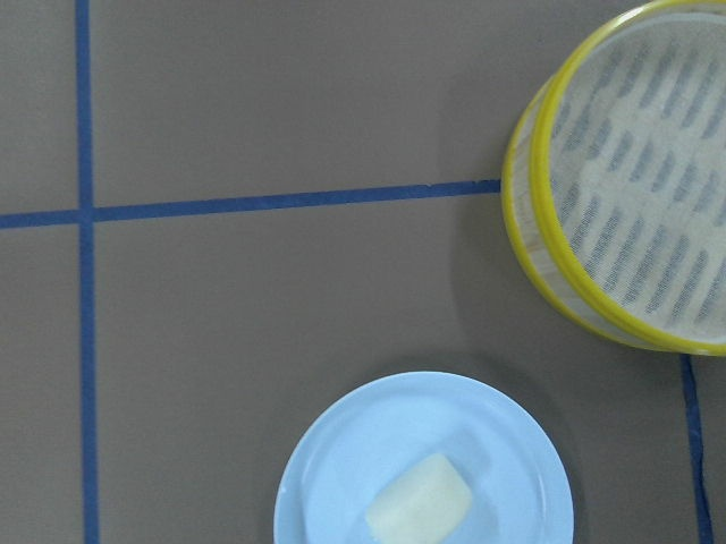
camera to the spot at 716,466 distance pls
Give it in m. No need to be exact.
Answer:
~0.36 m
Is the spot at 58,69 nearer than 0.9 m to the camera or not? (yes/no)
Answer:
Yes
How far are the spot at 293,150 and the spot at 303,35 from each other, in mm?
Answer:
~83 mm
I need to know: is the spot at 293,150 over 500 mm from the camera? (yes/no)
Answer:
No
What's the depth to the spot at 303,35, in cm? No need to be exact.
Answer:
~37 cm
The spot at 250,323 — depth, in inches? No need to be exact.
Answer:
~14 in
